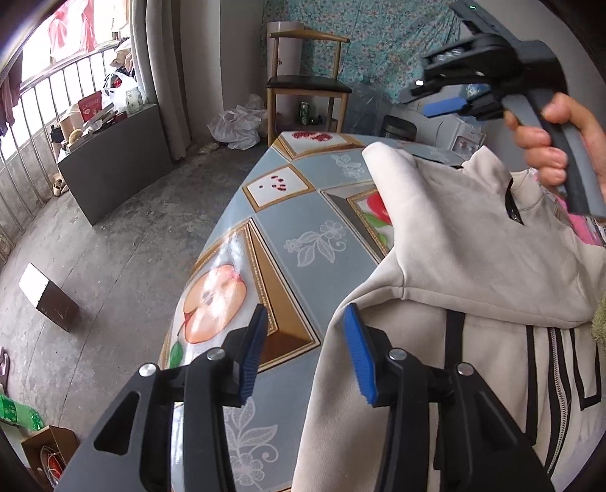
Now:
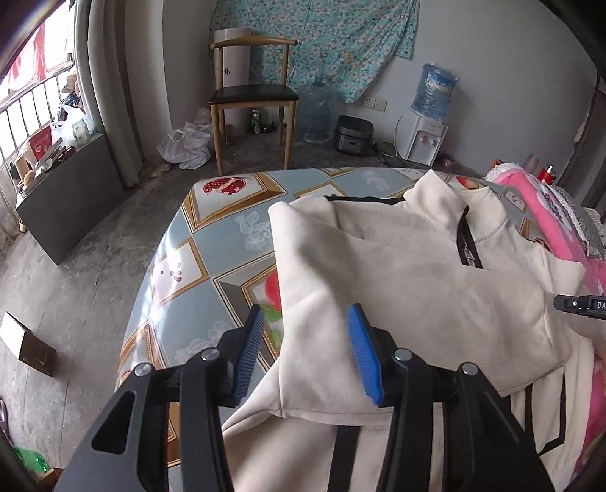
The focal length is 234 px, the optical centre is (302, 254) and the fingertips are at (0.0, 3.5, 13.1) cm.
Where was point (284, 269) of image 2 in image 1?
[388, 186]
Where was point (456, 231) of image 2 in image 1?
[504, 197]
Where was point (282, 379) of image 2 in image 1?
[402, 259]
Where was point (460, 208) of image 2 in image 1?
[507, 178]
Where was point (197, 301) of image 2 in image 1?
[306, 205]
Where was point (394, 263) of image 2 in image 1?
[463, 205]
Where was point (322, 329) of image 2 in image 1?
[428, 228]
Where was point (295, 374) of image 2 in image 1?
[414, 255]
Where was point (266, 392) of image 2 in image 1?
[387, 270]
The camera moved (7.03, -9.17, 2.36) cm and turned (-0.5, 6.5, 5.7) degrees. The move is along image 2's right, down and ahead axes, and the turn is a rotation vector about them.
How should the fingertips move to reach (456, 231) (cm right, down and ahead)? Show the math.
Same point in image 1: (504, 197)
Lens distortion: too large to triangulate
Depth by eye ≈ 26.5 cm
Right of the camera ≈ 20.8 cm
Down from the camera ≈ -3.1 cm
Offset = (right, down, depth) - fingertips = (20.8, -3.1, 26.5) - (0.0, 3.5, 13.1) = (20.8, -6.6, 13.4) cm
Between the fingers? no
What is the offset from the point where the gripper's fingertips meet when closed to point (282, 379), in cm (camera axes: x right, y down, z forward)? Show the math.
Same point in image 1: (402, 259)
Lens distortion: too large to triangulate
Depth by eye ≈ 13.8 cm
Right of the camera ≈ -1.3 cm
Down from the camera ≈ 8.3 cm
Offset = (right, down, depth) - fingertips = (-1.3, 8.3, 13.8) - (0.0, 3.5, 13.1) = (-1.3, 4.8, 0.7) cm
Between the fingers? no
